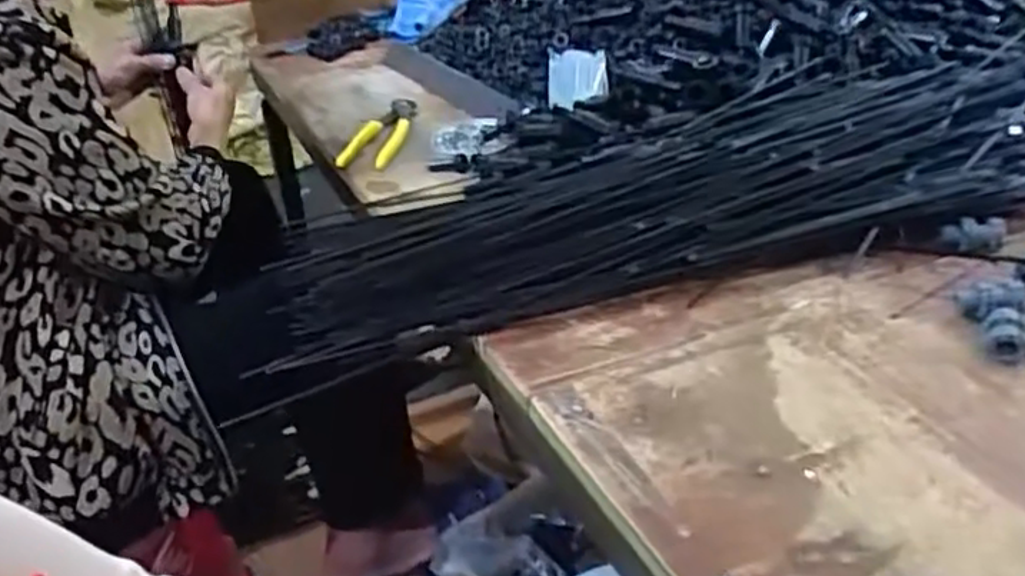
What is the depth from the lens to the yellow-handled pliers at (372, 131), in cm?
94.3
